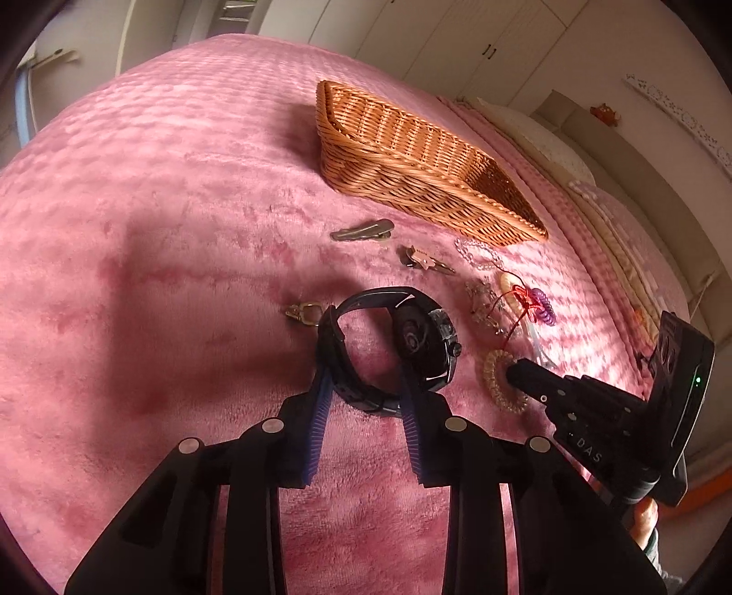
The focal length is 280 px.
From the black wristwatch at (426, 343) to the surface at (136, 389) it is 14.6 cm.
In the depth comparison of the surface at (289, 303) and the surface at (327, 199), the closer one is the surface at (289, 303).
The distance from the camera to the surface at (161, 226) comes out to 13.4 cm.
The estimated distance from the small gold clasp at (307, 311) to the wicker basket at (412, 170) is 12.8 cm.
